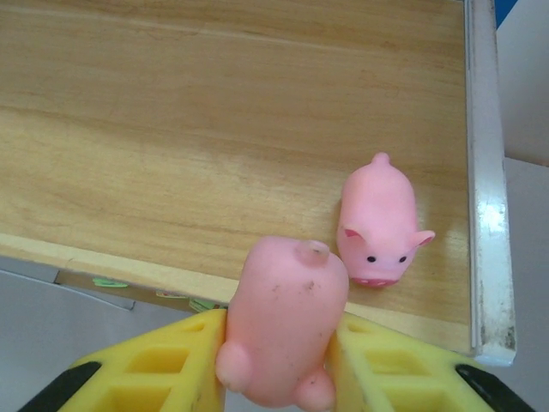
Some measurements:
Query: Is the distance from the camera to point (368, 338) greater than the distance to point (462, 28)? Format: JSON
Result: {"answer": false}
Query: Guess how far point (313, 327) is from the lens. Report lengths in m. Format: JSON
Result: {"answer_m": 0.077}
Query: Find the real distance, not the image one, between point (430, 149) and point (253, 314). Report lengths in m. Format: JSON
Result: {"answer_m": 0.126}
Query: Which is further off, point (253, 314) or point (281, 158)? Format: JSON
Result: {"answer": "point (281, 158)"}
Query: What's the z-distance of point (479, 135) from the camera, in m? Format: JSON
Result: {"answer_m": 0.138}
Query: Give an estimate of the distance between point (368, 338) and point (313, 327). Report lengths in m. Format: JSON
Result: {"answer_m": 0.012}
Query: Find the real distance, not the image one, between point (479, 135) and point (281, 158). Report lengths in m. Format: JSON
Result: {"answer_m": 0.084}
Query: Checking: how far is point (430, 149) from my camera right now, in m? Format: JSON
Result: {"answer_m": 0.161}
